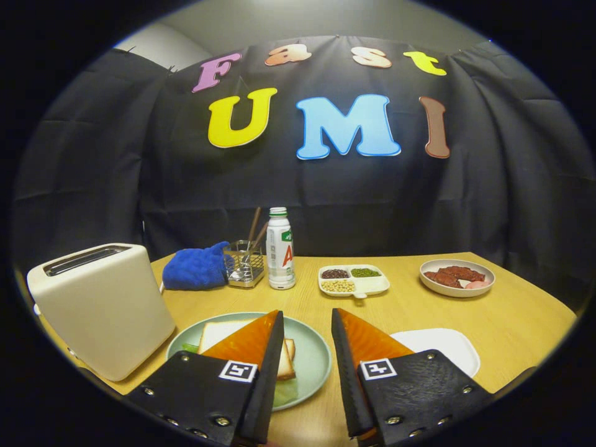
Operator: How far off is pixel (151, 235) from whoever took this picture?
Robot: Close to 867mm.
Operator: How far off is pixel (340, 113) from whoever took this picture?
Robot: Close to 620mm.
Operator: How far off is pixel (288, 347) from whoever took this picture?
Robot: Close to 220mm.
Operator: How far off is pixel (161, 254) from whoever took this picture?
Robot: Close to 871mm.
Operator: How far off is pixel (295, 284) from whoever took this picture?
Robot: Close to 479mm.
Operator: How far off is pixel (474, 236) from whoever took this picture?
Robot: Close to 588mm.
